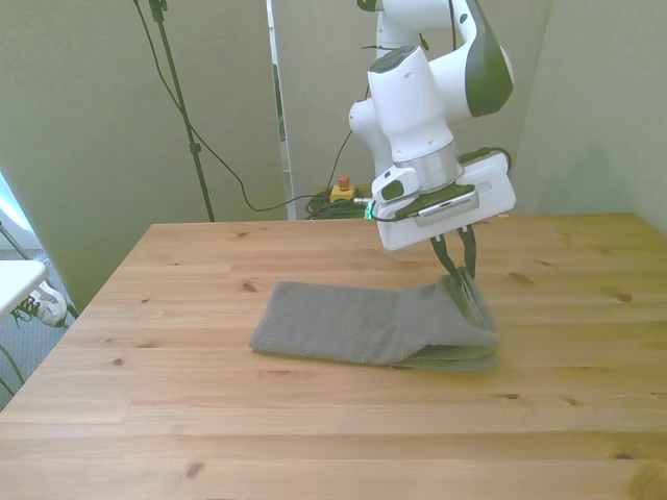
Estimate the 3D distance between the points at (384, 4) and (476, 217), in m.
0.40
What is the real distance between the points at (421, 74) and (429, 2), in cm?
22.8
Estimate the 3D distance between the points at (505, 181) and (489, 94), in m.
0.12
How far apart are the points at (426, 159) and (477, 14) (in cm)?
23.8
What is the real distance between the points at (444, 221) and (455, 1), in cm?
32.9
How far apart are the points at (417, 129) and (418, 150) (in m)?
0.03
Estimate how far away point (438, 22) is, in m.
0.68
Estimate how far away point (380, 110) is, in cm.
53.1
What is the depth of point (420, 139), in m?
0.53
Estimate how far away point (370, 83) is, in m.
0.53
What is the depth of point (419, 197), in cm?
58.4
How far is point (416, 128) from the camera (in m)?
0.52
